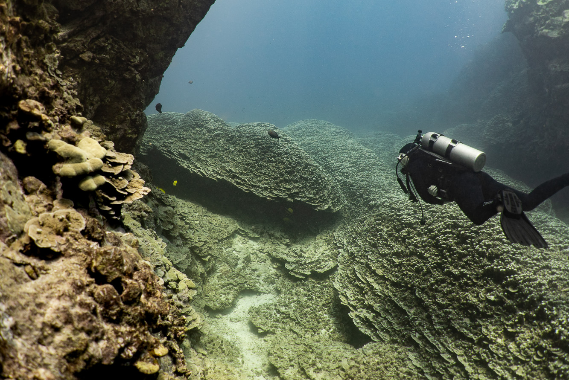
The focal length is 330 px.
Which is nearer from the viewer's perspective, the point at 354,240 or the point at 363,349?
the point at 363,349

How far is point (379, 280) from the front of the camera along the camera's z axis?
20.7ft

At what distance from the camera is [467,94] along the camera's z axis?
80.5ft

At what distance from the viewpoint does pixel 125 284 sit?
83.4 inches

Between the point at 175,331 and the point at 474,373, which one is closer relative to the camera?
the point at 175,331

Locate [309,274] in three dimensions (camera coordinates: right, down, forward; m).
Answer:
(0.50, 1.76, 7.27)

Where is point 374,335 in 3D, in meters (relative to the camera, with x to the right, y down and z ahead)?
(1.47, 2.39, 5.79)

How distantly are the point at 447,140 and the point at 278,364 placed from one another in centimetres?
449

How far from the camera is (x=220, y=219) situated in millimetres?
7829

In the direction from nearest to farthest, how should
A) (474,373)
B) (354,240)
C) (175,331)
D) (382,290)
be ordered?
(175,331) → (474,373) → (382,290) → (354,240)

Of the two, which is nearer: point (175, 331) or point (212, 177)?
point (175, 331)

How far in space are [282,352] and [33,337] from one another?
4.91m

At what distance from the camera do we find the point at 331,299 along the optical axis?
6746 mm

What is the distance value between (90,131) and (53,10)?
1526 millimetres

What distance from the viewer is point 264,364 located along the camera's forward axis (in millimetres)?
5765

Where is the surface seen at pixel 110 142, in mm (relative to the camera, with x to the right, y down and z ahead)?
(-1788, -494, 3299)

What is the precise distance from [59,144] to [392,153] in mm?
15108

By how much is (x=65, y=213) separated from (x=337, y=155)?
10.4 m

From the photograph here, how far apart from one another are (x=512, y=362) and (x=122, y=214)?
5525 mm

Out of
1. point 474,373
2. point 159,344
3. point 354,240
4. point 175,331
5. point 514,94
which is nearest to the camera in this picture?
point 159,344

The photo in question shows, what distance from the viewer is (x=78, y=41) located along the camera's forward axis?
12.6 feet

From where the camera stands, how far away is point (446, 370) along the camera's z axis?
5.24m

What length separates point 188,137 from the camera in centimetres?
879
